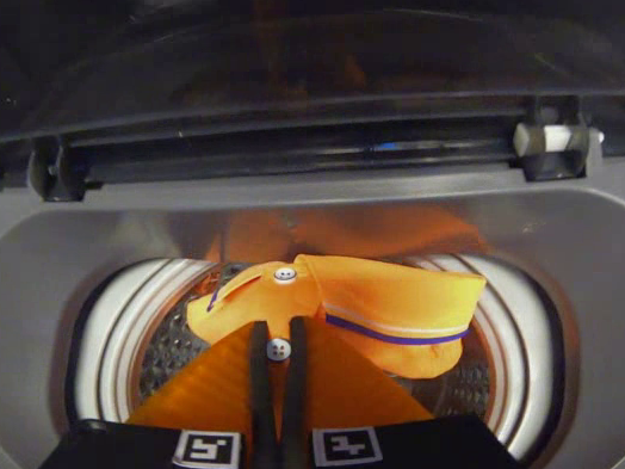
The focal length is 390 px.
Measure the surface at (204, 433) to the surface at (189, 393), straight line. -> ~1.1 inches
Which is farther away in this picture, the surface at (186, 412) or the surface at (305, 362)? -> the surface at (305, 362)
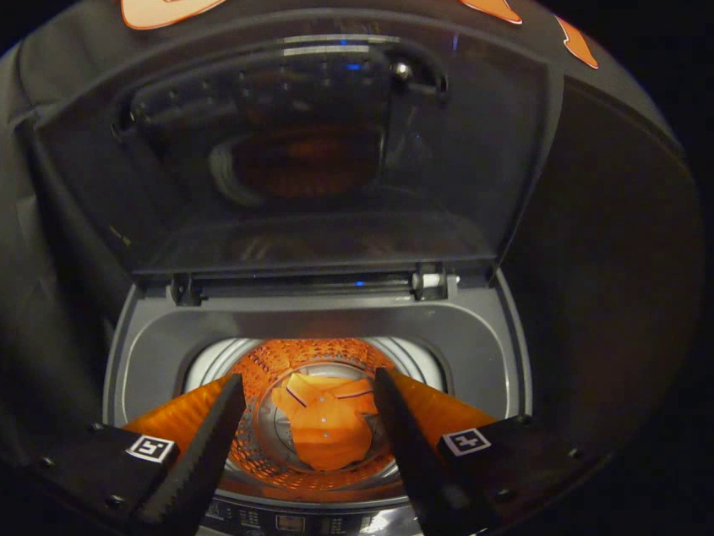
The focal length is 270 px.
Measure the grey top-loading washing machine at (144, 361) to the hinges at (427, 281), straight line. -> ~11.8 inches
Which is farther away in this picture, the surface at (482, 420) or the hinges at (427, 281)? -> the hinges at (427, 281)
